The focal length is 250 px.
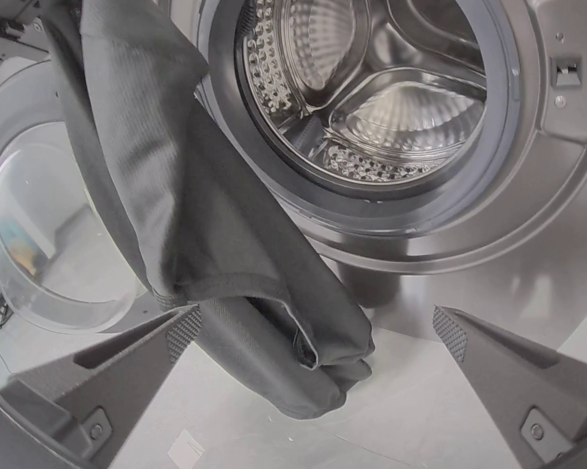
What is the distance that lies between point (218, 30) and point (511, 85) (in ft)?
0.908

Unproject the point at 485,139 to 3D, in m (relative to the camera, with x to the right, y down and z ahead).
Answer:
(0.143, -0.065, 0.144)

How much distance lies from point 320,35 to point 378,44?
125mm

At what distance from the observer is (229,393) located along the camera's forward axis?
1.779 ft

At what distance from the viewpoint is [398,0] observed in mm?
268

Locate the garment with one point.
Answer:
(166,179)

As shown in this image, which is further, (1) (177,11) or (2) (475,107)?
(2) (475,107)

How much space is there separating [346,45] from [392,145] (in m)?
0.229

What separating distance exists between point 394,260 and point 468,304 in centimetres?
12.3

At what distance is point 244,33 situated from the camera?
0.796 feet

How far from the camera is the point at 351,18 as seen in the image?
331 millimetres

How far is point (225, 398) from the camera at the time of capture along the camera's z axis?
0.535 metres

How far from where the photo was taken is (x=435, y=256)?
10.28 inches

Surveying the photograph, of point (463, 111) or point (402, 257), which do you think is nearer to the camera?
point (402, 257)

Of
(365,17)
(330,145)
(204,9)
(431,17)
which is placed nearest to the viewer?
(204,9)

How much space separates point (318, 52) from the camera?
0.425 m

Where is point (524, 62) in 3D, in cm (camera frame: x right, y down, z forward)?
(14.4, -10.0, 9.2)

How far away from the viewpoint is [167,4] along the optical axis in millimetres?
192
